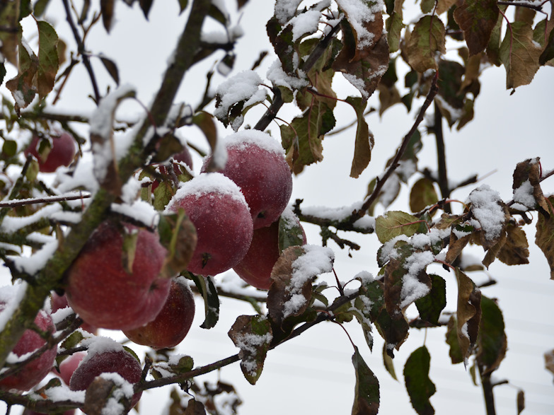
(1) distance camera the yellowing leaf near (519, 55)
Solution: around 673 millimeters
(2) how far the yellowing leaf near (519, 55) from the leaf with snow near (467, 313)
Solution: around 271 millimeters
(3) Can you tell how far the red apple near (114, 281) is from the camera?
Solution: around 441 millimeters
